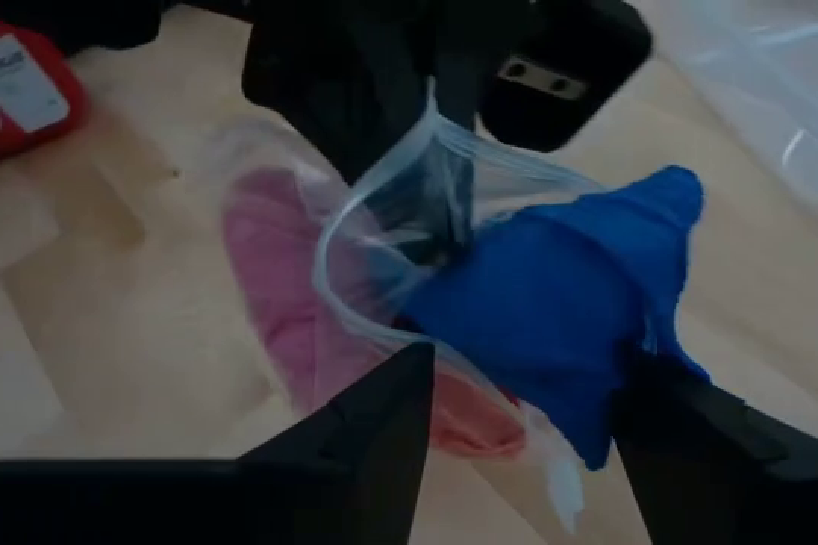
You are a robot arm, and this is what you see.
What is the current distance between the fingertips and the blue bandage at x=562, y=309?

0.021 m

